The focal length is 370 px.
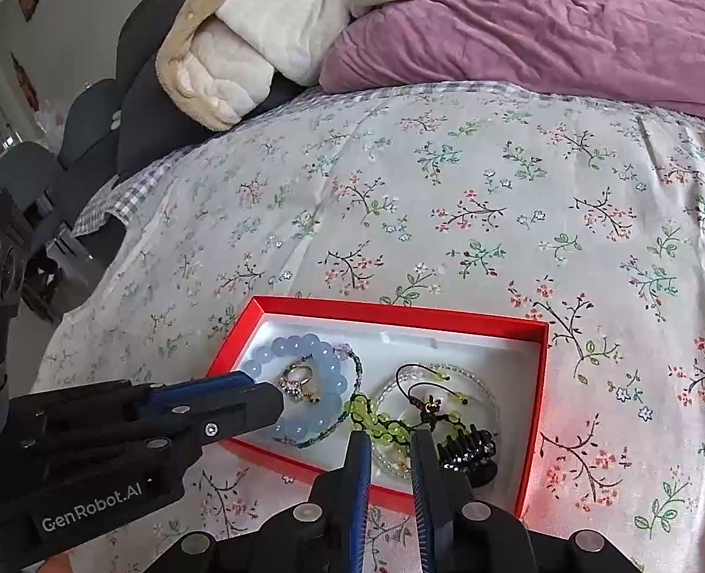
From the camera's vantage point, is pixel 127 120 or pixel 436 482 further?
pixel 127 120

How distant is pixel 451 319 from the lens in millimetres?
178

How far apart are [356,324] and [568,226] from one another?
0.183 m

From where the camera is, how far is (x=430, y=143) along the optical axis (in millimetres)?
346

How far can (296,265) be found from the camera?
12.64 inches

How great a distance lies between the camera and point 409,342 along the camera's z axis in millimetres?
192

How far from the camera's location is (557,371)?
186 millimetres

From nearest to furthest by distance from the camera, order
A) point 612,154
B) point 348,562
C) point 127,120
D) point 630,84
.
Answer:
1. point 348,562
2. point 612,154
3. point 630,84
4. point 127,120

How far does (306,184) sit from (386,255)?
15.3 centimetres

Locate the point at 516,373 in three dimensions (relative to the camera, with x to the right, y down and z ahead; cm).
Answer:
(7.7, 4.0, 15.8)

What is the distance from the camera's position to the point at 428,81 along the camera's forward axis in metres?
0.512

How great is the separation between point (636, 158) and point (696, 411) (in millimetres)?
233

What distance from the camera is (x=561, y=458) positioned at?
15.3cm

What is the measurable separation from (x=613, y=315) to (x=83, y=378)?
0.528 m

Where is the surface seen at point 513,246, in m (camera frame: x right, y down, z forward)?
(0.117, -0.032, 0.254)

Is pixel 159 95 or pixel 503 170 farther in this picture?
pixel 159 95

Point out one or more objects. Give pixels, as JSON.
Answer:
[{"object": "green beaded bracelet", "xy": [384, 424]}]

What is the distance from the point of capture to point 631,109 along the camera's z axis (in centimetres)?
33.0
